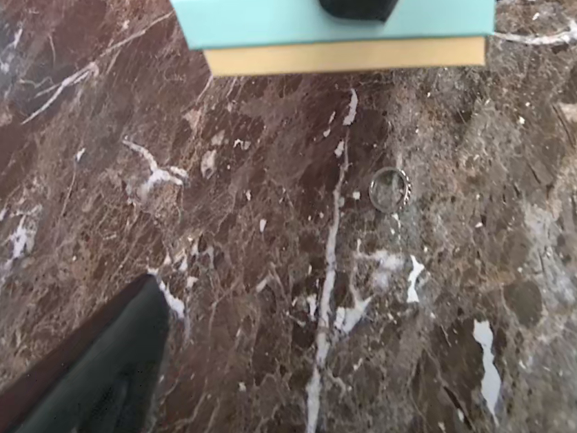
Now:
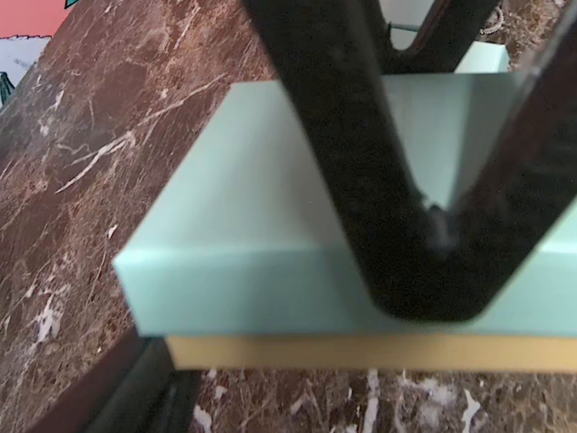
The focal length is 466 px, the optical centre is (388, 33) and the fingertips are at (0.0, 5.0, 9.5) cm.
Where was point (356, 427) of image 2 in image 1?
[315, 296]
